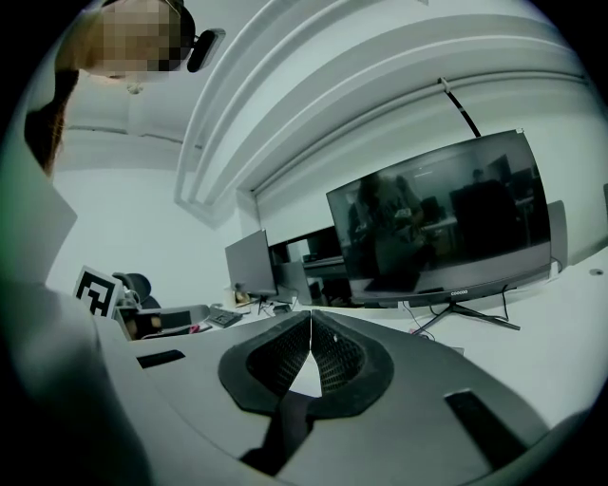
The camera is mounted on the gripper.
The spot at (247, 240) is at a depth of 0.818 metres.
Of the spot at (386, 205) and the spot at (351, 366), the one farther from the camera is the spot at (386, 205).
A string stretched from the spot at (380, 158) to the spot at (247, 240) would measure 0.895 metres.
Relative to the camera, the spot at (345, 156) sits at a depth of 0.783 metres.
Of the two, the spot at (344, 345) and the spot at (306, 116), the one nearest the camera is the spot at (344, 345).
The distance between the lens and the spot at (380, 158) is 0.667 metres.
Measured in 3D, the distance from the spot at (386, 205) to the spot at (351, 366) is 0.361 metres.
